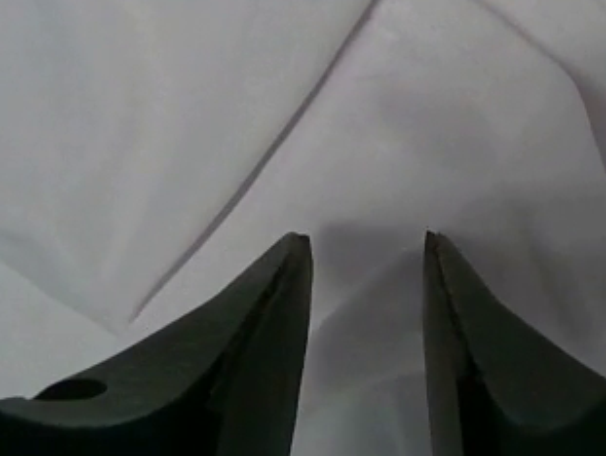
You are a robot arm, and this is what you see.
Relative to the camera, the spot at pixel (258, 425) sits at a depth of one hundred four millimetres.
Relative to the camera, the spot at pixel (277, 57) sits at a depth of one hundred seventy-seven millimetres.
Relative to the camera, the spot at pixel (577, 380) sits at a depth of seventy-nine millimetres.
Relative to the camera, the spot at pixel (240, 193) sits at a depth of one hundred ninety millimetres.
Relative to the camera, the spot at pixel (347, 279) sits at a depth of one hundred eighty-four millimetres.
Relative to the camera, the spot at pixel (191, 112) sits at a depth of one hundred ninety millimetres.
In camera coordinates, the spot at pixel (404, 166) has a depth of one hundred seventy-one millimetres.
